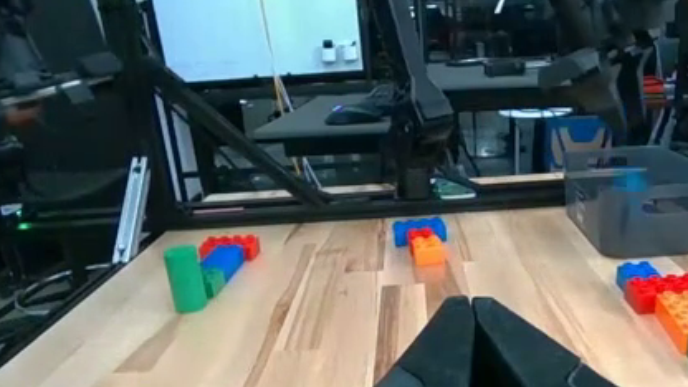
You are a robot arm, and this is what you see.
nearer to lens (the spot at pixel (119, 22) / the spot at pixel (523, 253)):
The spot at pixel (523, 253)
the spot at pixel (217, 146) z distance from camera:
81.5 centimeters
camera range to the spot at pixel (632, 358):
37.8 centimeters
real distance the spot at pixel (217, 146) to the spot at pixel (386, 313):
42.4 centimeters
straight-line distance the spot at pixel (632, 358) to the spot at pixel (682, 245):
22.4 centimeters
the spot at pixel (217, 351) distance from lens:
46.5 centimeters
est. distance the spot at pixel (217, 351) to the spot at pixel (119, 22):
45.6 centimeters
